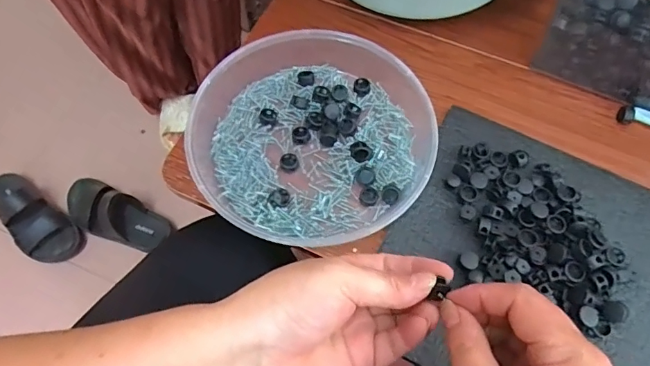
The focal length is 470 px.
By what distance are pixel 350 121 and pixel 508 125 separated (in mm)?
167

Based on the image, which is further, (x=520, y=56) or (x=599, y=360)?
(x=520, y=56)

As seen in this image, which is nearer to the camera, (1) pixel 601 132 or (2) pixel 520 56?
(1) pixel 601 132

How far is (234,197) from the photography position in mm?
437

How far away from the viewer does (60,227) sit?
3.153 ft

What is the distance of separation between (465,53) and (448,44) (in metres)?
0.02

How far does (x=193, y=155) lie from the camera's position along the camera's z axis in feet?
1.41

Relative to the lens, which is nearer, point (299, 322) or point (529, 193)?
point (299, 322)

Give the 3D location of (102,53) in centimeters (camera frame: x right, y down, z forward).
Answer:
(-43.0, -25.1, 90.7)

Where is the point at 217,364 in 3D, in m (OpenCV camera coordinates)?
(-0.051, 0.086, 0.224)

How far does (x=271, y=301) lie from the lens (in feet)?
0.76

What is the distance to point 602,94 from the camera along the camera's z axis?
0.52 metres

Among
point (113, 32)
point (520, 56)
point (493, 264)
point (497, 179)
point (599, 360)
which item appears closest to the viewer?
point (599, 360)

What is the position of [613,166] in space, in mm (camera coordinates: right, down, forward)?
(293, -17, 477)

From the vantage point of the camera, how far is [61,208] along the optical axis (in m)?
1.00

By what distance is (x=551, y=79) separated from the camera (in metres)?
0.53

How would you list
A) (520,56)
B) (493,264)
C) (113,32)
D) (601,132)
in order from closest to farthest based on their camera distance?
(493,264) → (601,132) → (520,56) → (113,32)

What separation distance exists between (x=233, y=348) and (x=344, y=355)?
0.07 m

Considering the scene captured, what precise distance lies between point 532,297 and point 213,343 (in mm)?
158

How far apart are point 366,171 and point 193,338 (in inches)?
10.40

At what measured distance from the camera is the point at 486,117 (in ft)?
1.63

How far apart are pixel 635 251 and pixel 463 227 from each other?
15.5 centimetres
